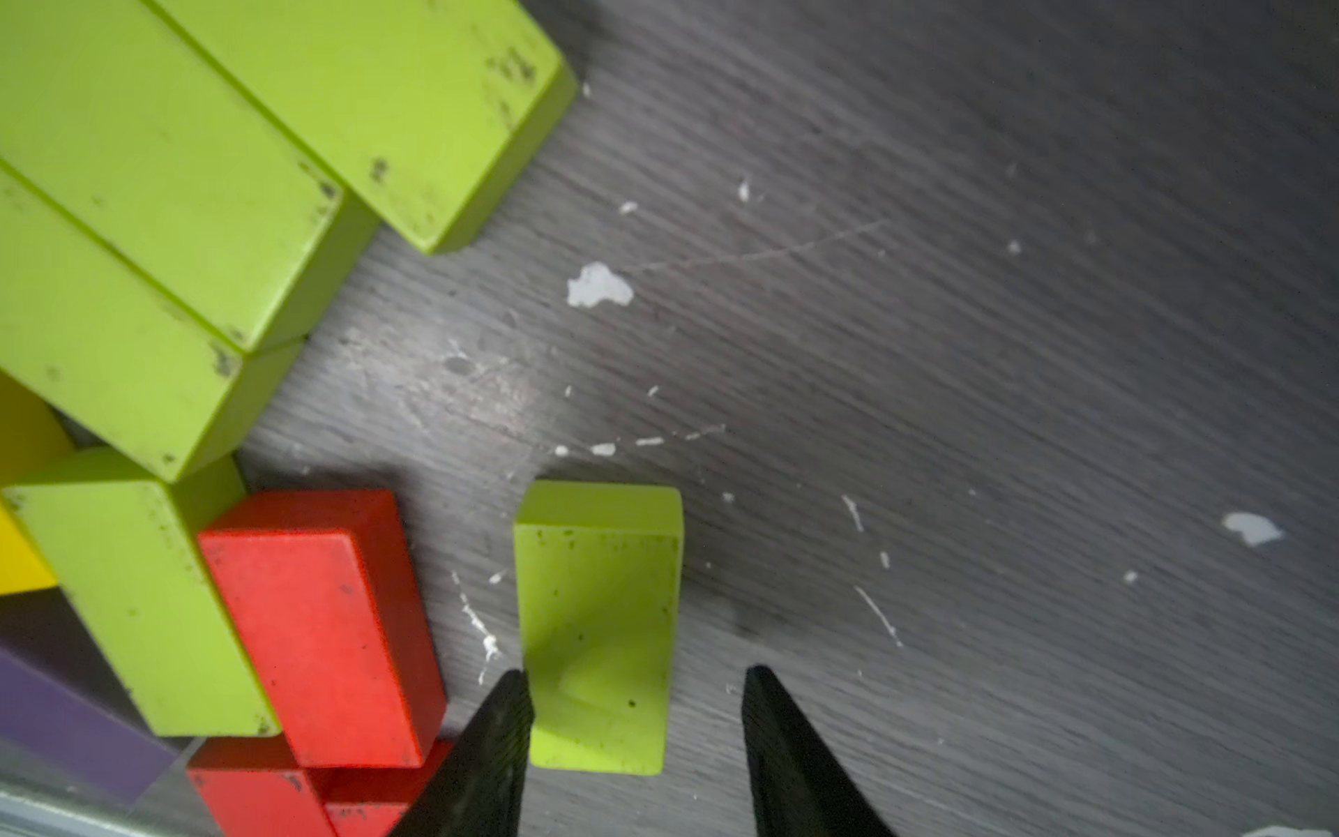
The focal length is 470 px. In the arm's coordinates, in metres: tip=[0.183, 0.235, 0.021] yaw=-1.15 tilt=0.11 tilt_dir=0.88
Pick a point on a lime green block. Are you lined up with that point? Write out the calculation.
Lime green block: pixel (598, 615)
Spot straight below the gripper: (650, 689)
Offset right in the picture ≈ -0.010 m
Offset up in the picture ≈ 0.020 m
Picture right, in the arm's axes = (cos(yaw), sin(yaw)) = (cos(-1.15), sin(-1.15)) = (0.408, -0.913)
Picture up, in the arm's axes = (-sin(yaw), cos(yaw)) = (0.913, 0.408)
Move = offset right × picture right + offset up × picture up = -0.010 × (0.408, -0.913) + 0.020 × (0.913, 0.408) = (0.014, 0.017) m
New position = tip + move = (0.183, 0.235) + (0.014, 0.017) = (0.197, 0.252) m
Distance to move = √(0.014² + 0.017²) = 0.022 m
Lined up (within 0.02 m)? 0.022 ≥ 0.02, so no
